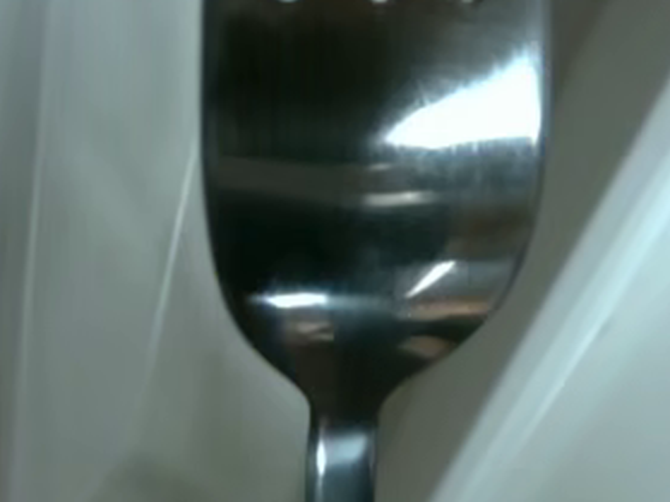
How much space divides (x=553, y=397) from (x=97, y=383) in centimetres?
13.1

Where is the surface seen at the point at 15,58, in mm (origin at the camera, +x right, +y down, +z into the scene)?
(-83, -50, 203)

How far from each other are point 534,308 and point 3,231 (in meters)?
0.16

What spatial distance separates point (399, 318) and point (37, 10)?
0.495 feet

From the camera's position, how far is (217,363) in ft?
0.75

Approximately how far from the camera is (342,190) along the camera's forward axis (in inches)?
3.17

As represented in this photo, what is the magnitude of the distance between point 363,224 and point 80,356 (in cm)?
16.3

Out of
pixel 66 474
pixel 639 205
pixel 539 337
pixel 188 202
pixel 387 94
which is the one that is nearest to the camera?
pixel 387 94

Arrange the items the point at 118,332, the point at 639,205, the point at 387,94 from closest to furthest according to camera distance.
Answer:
the point at 387,94
the point at 639,205
the point at 118,332

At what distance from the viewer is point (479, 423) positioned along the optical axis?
7.90 inches

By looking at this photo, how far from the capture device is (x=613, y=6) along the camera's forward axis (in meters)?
0.14

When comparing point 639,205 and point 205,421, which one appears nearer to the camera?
point 639,205

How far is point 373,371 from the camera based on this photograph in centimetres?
8.4

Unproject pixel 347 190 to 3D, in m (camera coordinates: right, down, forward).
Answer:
(0.001, -0.006, 0.081)

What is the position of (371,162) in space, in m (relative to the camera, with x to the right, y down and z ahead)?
(0.004, -0.009, 0.080)

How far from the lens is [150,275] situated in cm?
21.6

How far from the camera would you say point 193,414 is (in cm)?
24.2

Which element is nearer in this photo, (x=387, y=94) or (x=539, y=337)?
(x=387, y=94)

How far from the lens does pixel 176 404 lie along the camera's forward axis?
0.800 feet

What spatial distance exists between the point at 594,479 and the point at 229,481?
11.4cm

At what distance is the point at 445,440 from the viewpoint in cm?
20.6

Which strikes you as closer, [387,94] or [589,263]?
[387,94]
